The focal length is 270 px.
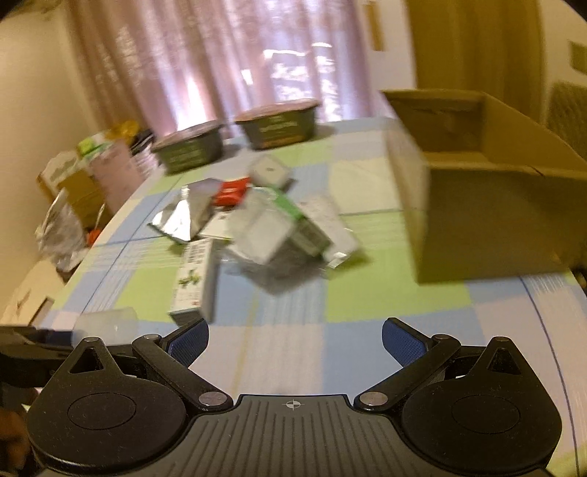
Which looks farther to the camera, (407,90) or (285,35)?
(285,35)

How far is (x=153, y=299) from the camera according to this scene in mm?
316

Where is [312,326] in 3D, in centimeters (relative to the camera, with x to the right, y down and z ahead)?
(1.8, 6.6, 24.6)

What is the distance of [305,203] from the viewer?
15.24 inches

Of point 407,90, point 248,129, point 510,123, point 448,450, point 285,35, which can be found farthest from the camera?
point 285,35

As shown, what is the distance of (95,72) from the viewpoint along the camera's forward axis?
119.7 centimetres

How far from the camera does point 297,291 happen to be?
282 mm

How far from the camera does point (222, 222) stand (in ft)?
1.221

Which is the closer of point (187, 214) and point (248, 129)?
point (187, 214)

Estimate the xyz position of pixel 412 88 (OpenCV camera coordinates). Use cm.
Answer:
(33.5, -46.6, 61.4)

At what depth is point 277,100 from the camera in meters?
1.410

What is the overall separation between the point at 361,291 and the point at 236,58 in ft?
4.993

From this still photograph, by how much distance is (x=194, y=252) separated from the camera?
33.0 centimetres

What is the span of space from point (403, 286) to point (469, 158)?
1.129ft

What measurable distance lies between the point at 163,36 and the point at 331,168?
4.859ft

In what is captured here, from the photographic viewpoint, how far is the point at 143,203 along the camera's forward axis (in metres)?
0.550

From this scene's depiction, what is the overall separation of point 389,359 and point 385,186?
280mm

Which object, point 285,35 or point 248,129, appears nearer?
point 248,129

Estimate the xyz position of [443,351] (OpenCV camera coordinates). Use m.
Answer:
(0.048, 0.031, 0.075)

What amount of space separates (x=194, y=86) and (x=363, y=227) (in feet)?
4.850

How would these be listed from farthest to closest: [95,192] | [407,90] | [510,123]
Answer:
1. [95,192]
2. [407,90]
3. [510,123]

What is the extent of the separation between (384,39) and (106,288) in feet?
3.605

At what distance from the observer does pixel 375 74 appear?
1.029 meters
